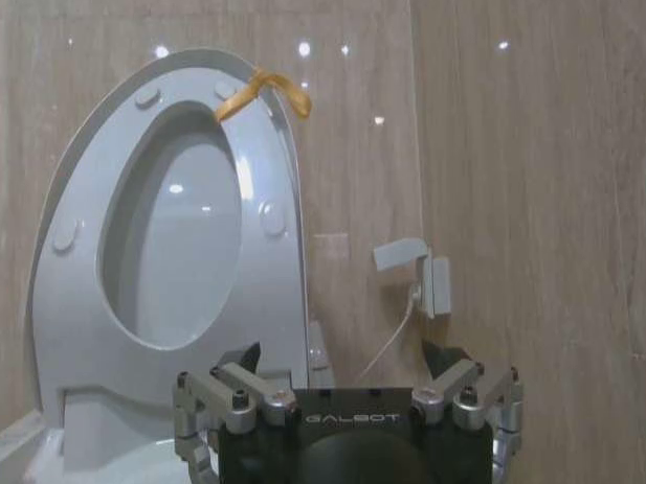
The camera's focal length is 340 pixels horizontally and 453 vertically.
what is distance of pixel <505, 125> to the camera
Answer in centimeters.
44.5 centimeters

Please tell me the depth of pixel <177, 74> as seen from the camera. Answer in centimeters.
59.4 centimeters

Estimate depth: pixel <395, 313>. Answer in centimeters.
77.5 centimeters

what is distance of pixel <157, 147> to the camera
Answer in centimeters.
57.1 centimeters

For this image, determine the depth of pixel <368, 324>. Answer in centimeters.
77.8 centimeters

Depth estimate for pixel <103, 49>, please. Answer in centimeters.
87.3 centimeters

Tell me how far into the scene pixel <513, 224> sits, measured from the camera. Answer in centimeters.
43.6 centimeters

